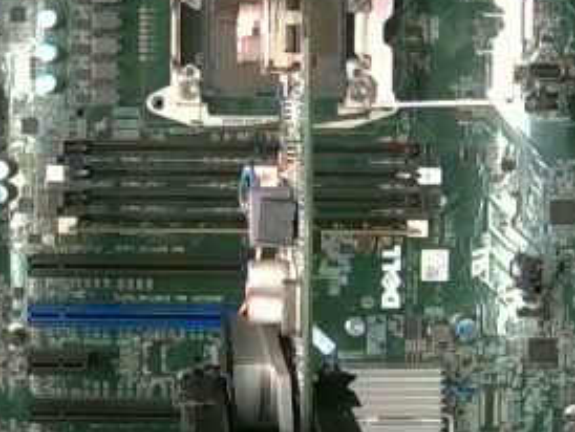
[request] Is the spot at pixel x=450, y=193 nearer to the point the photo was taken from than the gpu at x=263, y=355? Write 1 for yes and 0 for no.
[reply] 0
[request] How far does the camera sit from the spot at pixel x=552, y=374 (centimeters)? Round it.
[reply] around 36 cm
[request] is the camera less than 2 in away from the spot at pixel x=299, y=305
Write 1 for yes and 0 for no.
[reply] 0
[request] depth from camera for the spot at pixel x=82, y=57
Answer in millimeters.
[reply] around 332 mm
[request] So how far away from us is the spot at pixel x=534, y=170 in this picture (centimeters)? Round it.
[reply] around 35 cm
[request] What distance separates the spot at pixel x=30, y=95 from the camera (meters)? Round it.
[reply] around 0.33 m
